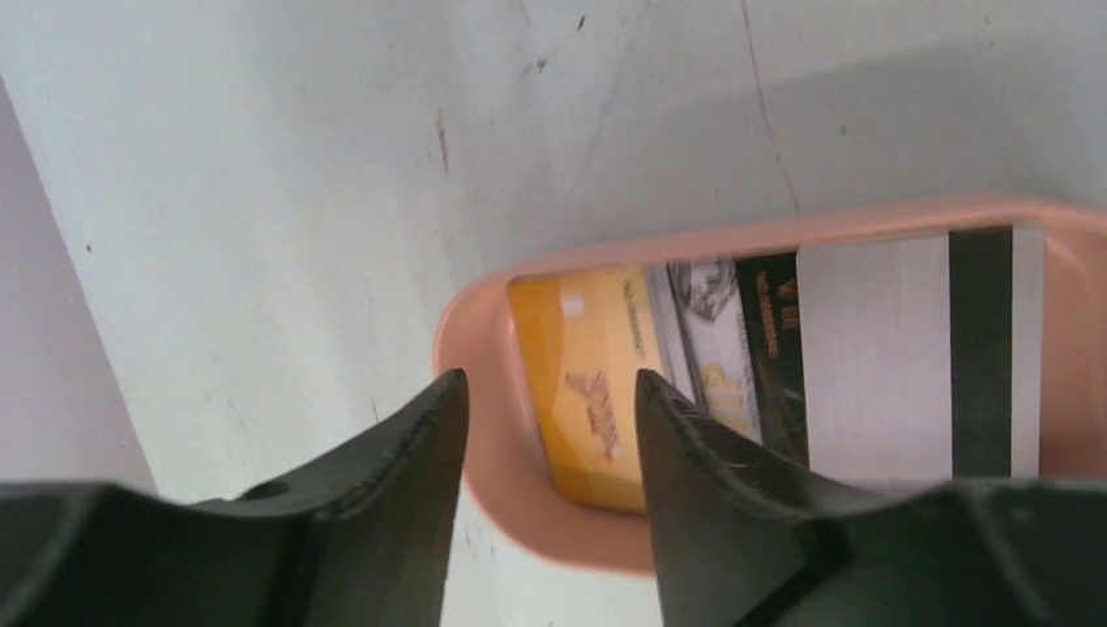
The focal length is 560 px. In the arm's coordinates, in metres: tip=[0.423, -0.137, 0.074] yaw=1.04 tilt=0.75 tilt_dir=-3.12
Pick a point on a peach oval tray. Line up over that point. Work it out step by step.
Peach oval tray: pixel (593, 538)
Where the gripper would land: (605, 340)
Offset right in the picture ~ -0.001 m
Offset up in the picture ~ -0.073 m
Picture right, in the arm's axes = (cos(yaw), sin(yaw)) = (cos(1.04), sin(1.04)) = (0.506, 0.862)
Picture up, in the arm's axes = (-sin(yaw), cos(yaw)) = (-0.862, 0.506)
Move = offset right * picture right + offset up * picture up = -0.001 * (0.506, 0.862) + (-0.073) * (-0.862, 0.506) = (0.062, -0.038) m
Target = tip + move = (0.423, -0.137) + (0.062, -0.038) = (0.485, -0.175) m
Distance to move = sqrt(0.062**2 + (-0.038)**2) = 0.073 m
Lined up to begin with (within 0.02 m)? 0.073 >= 0.02, so no
